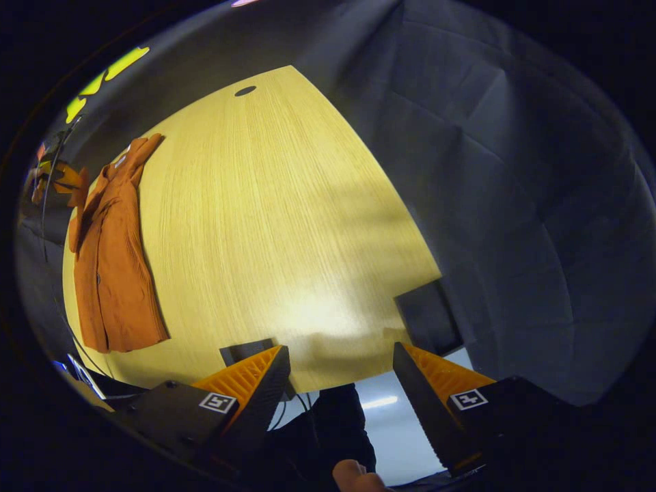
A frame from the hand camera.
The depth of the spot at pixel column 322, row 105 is 29.1 cm.
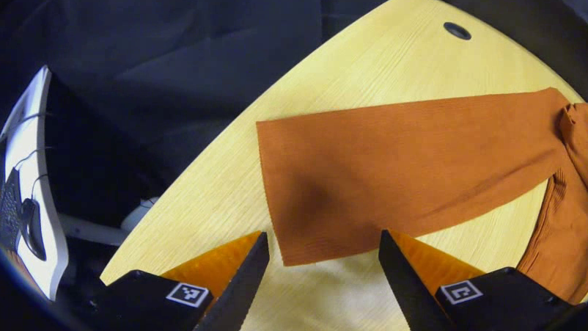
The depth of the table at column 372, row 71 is 22.9 cm.
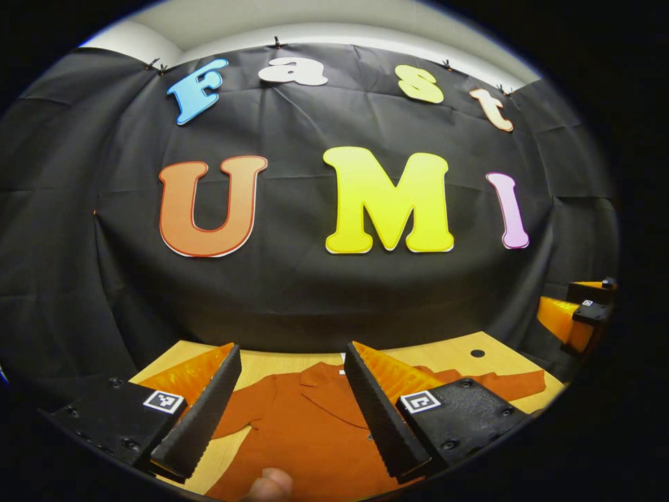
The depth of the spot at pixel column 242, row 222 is 48.3 cm.
